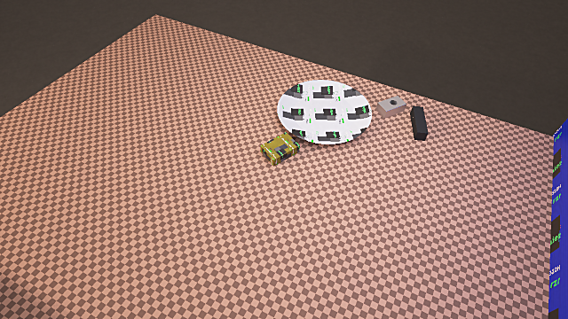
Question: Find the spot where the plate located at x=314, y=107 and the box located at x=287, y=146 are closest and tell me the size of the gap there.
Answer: 1.3 centimetres.

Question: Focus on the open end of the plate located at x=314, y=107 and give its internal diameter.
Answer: 25.7 centimetres.

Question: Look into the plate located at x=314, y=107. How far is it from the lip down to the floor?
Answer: 1.5 centimetres.

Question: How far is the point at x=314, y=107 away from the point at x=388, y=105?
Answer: 20.7 centimetres.

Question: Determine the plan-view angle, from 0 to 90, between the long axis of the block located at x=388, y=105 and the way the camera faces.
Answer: 63°.

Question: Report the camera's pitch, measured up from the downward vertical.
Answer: 40°.

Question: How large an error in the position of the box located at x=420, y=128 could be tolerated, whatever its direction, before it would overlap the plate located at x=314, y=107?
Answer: 11.3 centimetres.

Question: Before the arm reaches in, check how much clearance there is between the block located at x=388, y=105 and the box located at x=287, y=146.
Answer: 27.6 centimetres.

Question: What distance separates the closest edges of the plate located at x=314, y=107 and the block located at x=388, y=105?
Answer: 2.2 centimetres.

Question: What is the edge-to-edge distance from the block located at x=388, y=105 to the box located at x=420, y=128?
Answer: 1.7 centimetres.

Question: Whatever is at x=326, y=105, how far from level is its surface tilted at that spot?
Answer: 0°.

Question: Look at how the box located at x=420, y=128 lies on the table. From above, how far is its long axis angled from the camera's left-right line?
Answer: 83°.

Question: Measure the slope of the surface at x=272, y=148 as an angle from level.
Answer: 0°.

